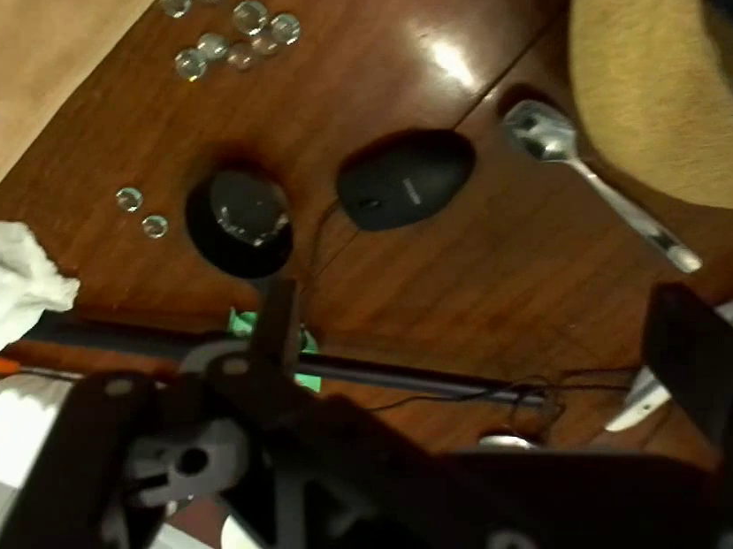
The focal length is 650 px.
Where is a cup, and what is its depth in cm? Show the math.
Location: (241, 254)
Opposite edges: (225, 170), (253, 281)
Span in pixels = √((253 − 225)² + (281 − 170)²) = 114 px
True span ≈ 9.0 cm
Depth = focal length × true span / span in pixels = 650 × 9.0 / 114 = 51.3 cm
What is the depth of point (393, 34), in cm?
44.4
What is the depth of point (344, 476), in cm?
8.2
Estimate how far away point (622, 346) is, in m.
0.565
